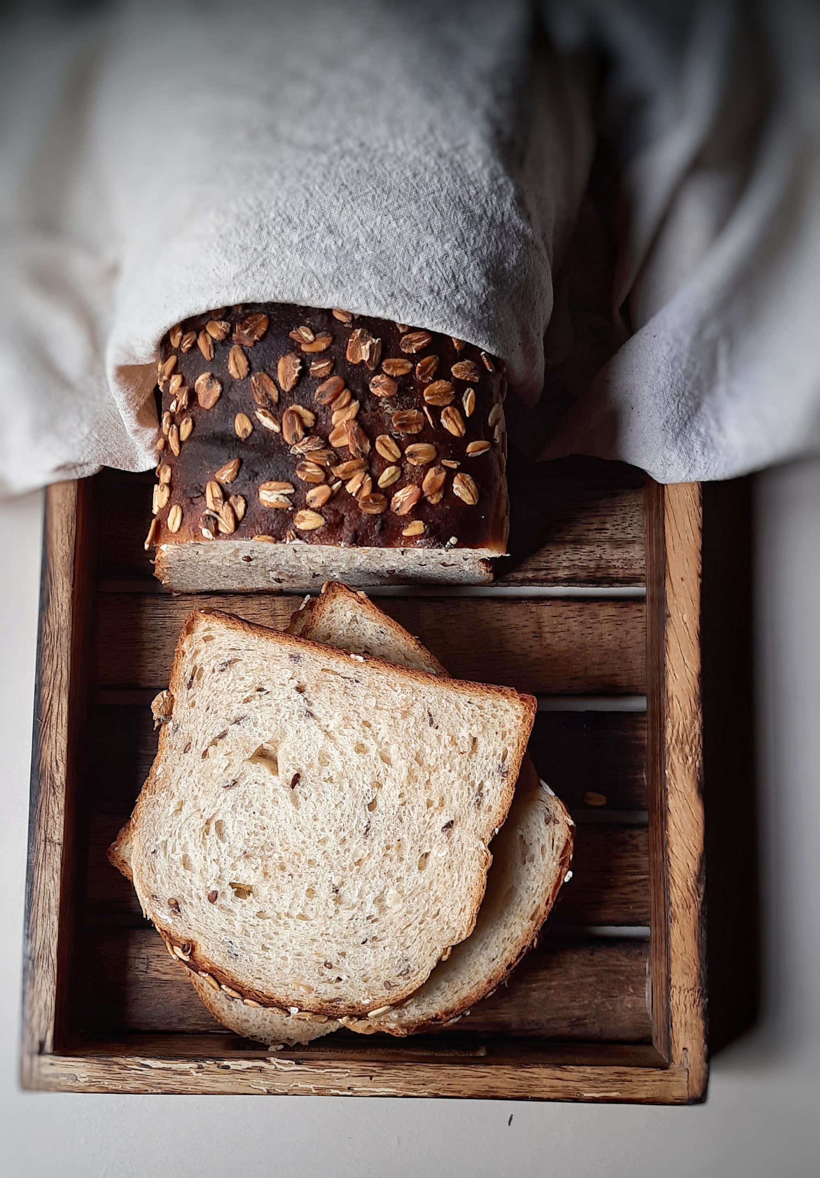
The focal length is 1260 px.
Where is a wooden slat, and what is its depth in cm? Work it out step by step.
Pixel: (362, 1079)
Edge pixels: (37, 1070), (682, 1084)
Size in pixels = sqrt((682 - 37)**2 + (1084 - 1070)**2) = 645 px
Physical size ~ 20.4 cm
Distance from the camera = focal length * physical size / size in pixels = 1260 * 20.4 / 645 = 39.9 cm
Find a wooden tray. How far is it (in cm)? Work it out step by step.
Pixel: (583, 742)
Edge pixels: (32, 860), (696, 766)
Size in pixels = sqrt((696 - 32)**2 + (860 - 766)**2) = 671 px
Physical size ~ 23.1 cm
Distance from the camera = focal length * physical size / size in pixels = 1260 * 23.1 / 671 = 43.4 cm
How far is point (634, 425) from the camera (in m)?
0.410
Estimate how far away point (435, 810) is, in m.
0.403
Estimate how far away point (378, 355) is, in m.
0.370
